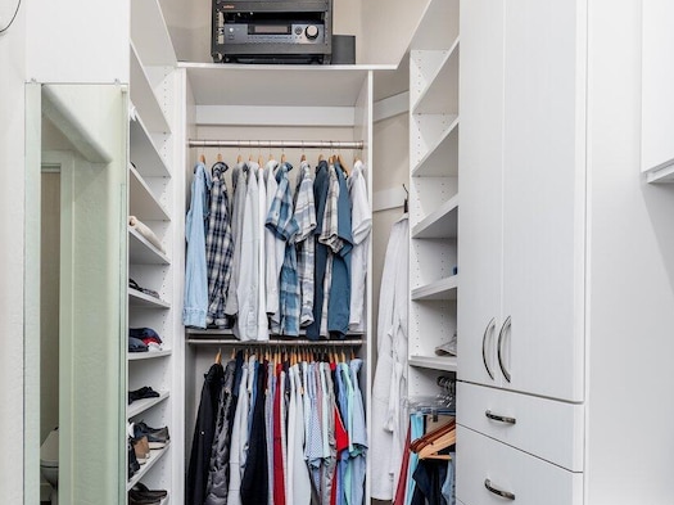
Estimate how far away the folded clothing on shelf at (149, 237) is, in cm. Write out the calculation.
Edges: (128, 220), (165, 251)
True size: about 16.4 cm
Size in pixels = sqrt((165 - 128)^2 + (251 - 220)^2) = 48 px
Focal length: about 640 px
Depth = focal length * true size / size in pixels = 640 * 16.4 / 48 = 218.7 cm
